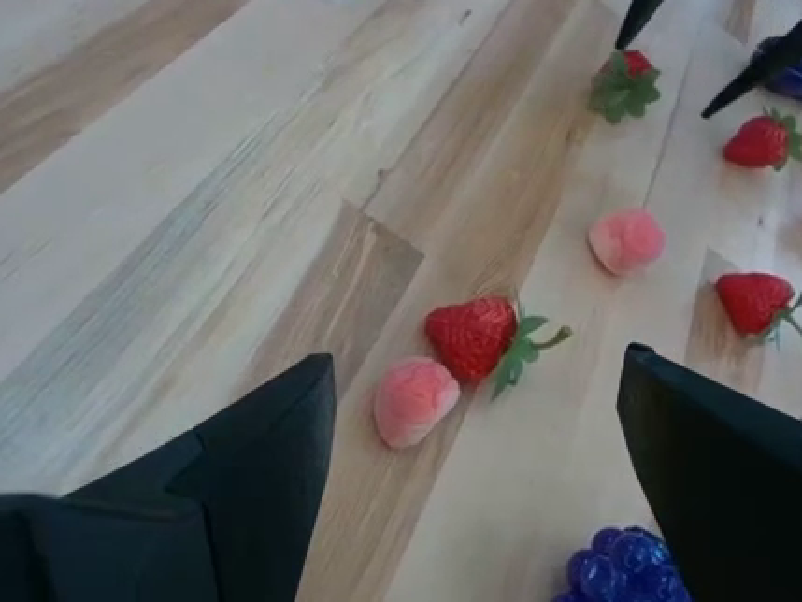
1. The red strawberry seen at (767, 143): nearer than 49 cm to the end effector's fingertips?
Yes.
